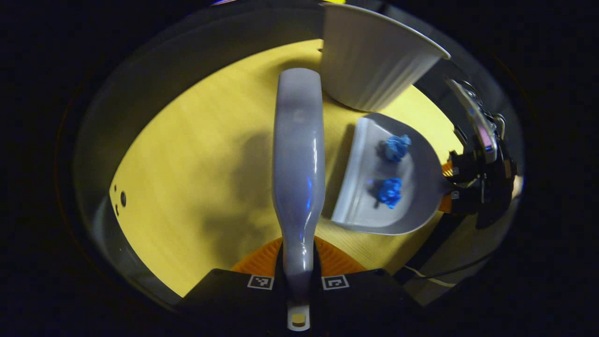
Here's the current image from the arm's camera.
**Question:** What distance separates the dustpan at (416, 196) from the camera, in cm?
**Answer:** 22.7 cm.

**Question:** Camera-wise, the yellow tabletop at (196, 178) or point (229, 275), which is closer?
**Answer:** Point (229, 275).

**Question:** What's the distance from my viewpoint to point (201, 240), in cm?
**Answer:** 20.8 cm.

**Question:** Distance of point (270, 219) from camera < 40 cm? Return a boolean.
**Answer:** True

**Question:** What depth does the camera see point (330, 216) at, in cm?
**Answer:** 22.9 cm.

**Question:** How far off is the dustpan at (416, 196) from the yellow tabletop at (196, 178), in cm?
**Answer:** 42.2 cm.

**Question:** What's the depth of point (369, 261) in this frame, in cm?
**Answer:** 21.0 cm.

